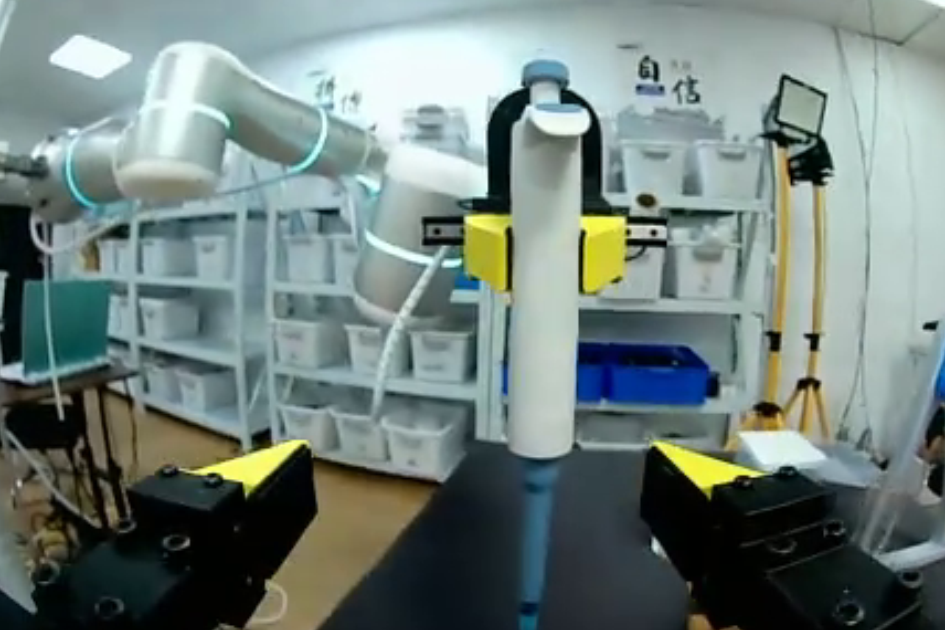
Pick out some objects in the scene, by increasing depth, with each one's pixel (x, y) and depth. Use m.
yellow tripod: [807, 394], 1.664 m
white storage bin: [725, 169], 1.695 m
white storage bin: [703, 264], 1.717 m
white storage bin: [643, 279], 1.742 m
blue plastic bin: [639, 374], 1.745 m
blue plastic bin: [592, 379], 1.800 m
white storage bin: [656, 169], 1.805 m
white storage bin: [425, 441], 1.998 m
white storage bin: [449, 354], 2.072 m
white storage bin: [358, 434], 2.095 m
white storage bin: [345, 246], 2.132 m
white storage bin: [365, 341], 2.135 m
white storage bin: [299, 343], 2.188 m
white storage bin: [310, 255], 2.233 m
white storage bin: [213, 255], 2.336 m
white storage bin: [162, 257], 2.503 m
white storage bin: [199, 387], 2.509 m
white storage bin: [160, 317], 2.541 m
white storage bin: [120, 319], 2.751 m

